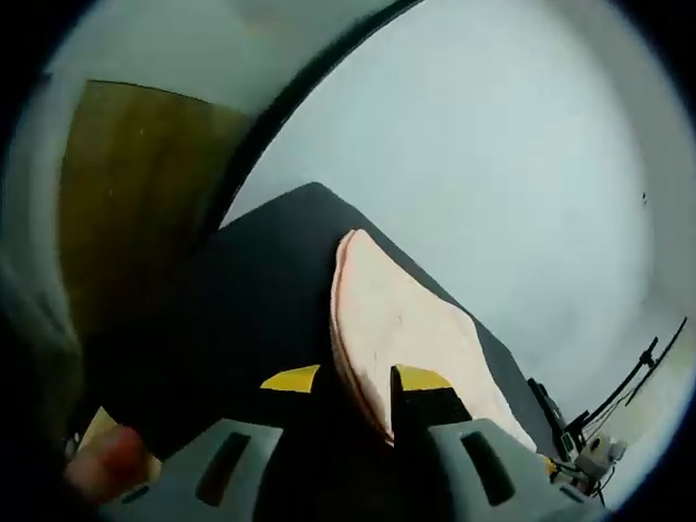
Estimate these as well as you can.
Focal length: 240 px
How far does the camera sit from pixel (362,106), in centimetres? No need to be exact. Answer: approx. 57 cm
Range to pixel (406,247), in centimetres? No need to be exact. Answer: approx. 74 cm
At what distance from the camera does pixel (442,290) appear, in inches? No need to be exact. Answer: approx. 29 in
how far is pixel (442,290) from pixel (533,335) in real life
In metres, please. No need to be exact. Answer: approx. 0.77 m
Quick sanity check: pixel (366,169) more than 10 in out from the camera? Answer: yes
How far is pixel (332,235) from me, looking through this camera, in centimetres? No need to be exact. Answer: approx. 37 cm
